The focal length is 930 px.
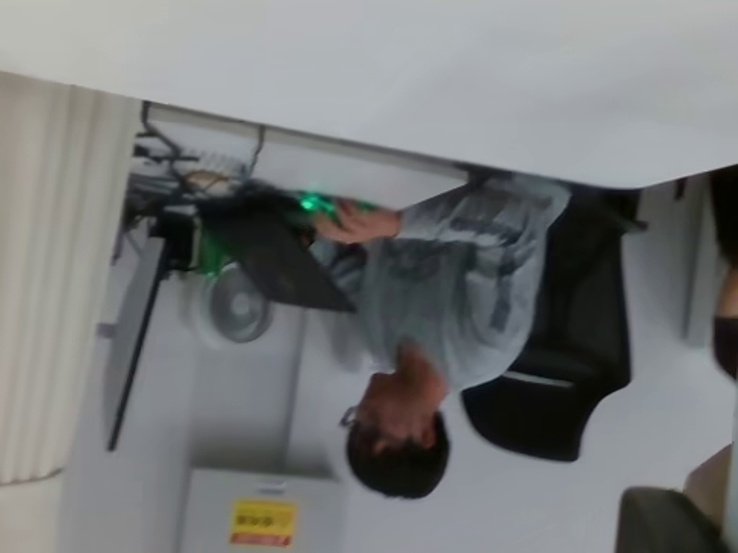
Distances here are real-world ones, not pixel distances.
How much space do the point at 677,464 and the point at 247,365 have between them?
1749mm

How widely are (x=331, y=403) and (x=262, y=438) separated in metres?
0.286

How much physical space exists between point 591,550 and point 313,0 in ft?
11.600

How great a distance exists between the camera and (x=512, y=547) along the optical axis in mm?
3589

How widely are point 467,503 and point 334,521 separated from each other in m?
0.517

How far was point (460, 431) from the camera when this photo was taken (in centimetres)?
354.1

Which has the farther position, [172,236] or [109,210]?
[172,236]

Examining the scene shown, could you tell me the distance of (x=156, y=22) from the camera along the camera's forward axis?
1.702 ft

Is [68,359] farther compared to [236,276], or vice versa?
[236,276]

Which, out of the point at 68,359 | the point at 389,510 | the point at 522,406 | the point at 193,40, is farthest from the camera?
the point at 389,510

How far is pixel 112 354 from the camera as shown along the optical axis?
1836 millimetres

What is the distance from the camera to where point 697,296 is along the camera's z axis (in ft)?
12.200

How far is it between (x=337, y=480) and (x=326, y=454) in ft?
0.347

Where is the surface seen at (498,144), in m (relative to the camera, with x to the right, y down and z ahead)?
(0.096, -0.098, 0.695)

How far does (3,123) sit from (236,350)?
2.699m

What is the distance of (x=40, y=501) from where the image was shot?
0.794 m

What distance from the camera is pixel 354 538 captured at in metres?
3.484

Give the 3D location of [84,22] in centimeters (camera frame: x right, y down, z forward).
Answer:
(-16.2, -14.5, 53.6)

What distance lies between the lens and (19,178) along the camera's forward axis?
28.99 inches

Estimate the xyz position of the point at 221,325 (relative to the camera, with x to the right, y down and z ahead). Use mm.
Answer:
(-507, 168, 3181)

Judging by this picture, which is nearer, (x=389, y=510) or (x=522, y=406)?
(x=522, y=406)

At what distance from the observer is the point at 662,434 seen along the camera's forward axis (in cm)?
370.0

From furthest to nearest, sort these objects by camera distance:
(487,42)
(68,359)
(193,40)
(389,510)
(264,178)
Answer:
(389,510), (264,178), (68,359), (193,40), (487,42)
